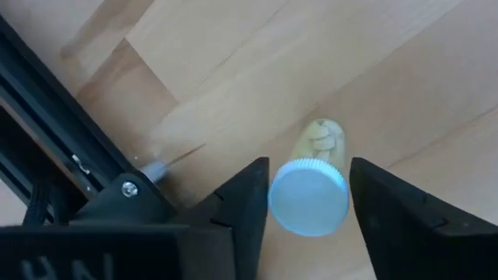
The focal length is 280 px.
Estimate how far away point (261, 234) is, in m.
0.091
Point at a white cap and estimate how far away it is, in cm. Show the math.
Position in the image: (308, 192)
Edge pixels: (268, 197), (347, 197)
Size in the image = 347 - 268 = 79 px
Physical size: about 2.4 cm
Depth = focal length * physical size / size in the image = 280 * 2.4 / 79 = 8.5 cm
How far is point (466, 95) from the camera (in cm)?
12.0
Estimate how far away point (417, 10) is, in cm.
11.4
